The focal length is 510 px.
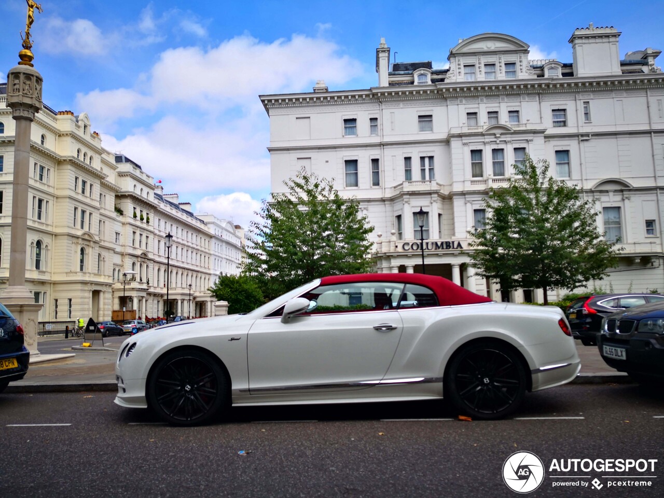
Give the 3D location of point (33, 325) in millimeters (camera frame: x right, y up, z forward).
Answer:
(-7636, -1960, 12945)

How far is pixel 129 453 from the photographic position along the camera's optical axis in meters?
4.35

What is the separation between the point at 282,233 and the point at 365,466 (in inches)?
690

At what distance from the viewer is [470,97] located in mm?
37875

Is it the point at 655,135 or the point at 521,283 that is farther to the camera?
the point at 655,135

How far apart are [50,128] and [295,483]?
2099 inches

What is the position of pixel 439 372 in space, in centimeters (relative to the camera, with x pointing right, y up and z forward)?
(110, -127, 517)

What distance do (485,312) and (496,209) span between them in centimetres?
2142

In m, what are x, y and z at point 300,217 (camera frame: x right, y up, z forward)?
(-1.33, 1.33, 21.48)

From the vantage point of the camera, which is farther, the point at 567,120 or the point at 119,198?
the point at 119,198

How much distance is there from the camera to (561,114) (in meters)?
38.1

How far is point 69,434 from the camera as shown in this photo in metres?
5.05

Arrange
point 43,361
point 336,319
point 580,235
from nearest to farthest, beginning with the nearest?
1. point 336,319
2. point 43,361
3. point 580,235

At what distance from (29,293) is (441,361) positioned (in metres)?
11.9

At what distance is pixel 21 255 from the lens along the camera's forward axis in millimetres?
12789

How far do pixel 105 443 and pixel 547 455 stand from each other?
386 cm

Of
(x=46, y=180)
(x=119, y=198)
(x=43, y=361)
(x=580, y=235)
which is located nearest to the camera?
(x=43, y=361)

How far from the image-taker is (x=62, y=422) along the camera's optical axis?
566 cm

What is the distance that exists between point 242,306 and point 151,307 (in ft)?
58.2

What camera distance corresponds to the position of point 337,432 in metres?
4.85

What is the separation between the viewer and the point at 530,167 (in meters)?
26.7

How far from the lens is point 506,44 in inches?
1483

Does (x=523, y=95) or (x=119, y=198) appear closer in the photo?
(x=523, y=95)
